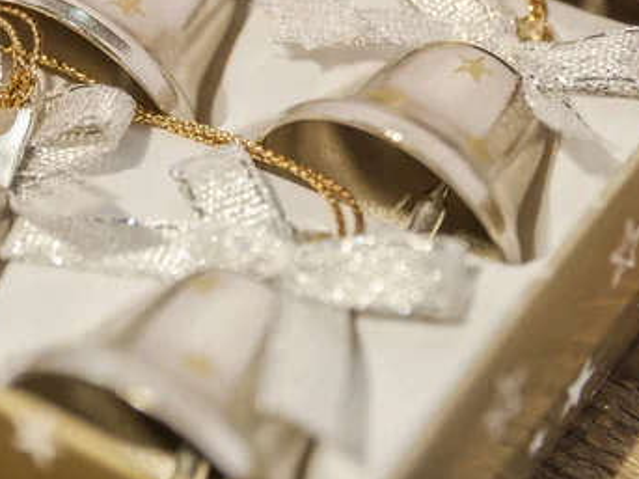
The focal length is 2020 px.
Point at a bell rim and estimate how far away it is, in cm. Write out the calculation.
Position in the image: (403, 142)
Edge pixels: (308, 101), (518, 222)
Apparent size = sqrt((518 - 308)^2 + (222 - 101)^2) = 242 px
Real size ≈ 2.9 cm
Distance from the camera = focal length * real size / apparent size = 2020 * 2.9 / 242 = 24.2 cm
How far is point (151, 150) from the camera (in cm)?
26.4
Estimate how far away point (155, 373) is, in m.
0.215
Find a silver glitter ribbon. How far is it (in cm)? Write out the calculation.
Position in the image: (252, 246)
Edge pixels: (17, 209), (464, 276)
Apparent size = sqrt((464 - 17)^2 + (276 - 209)^2) = 452 px
Real size ≈ 5.4 cm
Distance from the camera = focal length * real size / apparent size = 2020 * 5.4 / 452 = 24.1 cm
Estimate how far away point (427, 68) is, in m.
0.254
